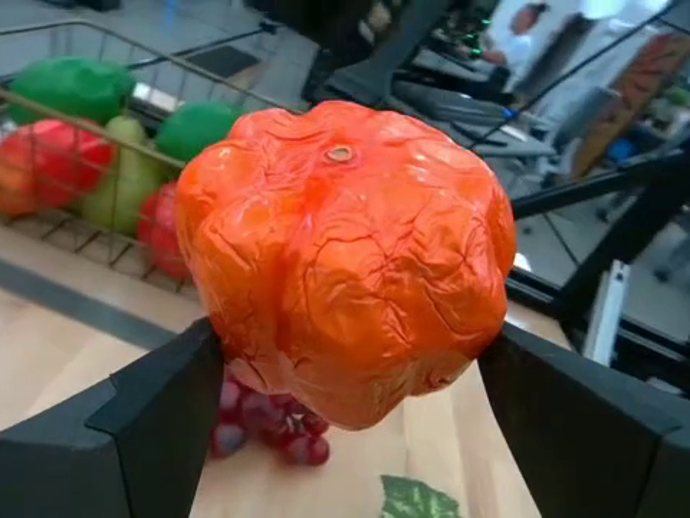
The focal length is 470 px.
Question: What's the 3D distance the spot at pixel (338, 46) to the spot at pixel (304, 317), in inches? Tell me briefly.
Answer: They're about 10.4 inches apart.

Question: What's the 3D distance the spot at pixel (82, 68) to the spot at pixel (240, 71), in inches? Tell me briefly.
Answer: They're about 167.5 inches apart.

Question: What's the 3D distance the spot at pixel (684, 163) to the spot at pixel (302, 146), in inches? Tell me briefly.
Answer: They're about 22.5 inches apart.

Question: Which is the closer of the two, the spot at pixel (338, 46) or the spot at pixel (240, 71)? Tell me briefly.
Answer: The spot at pixel (338, 46) is the nearer one.

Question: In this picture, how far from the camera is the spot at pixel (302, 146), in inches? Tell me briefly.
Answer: About 3.9 inches from the camera.

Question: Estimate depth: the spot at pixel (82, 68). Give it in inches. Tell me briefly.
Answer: 13.8 inches from the camera.

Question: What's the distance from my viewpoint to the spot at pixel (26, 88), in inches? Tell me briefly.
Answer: Estimated at 13.1 inches.

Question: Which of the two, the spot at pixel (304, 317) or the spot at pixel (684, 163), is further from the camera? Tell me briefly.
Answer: The spot at pixel (684, 163) sits farther back.

